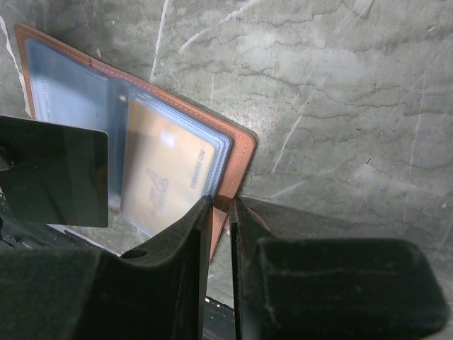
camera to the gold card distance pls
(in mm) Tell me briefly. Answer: The gold card sits 153 millimeters from the camera.
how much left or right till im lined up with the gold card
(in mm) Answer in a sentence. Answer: The side-to-side move that centers the gripper on the gold card is 32 millimeters to the left.
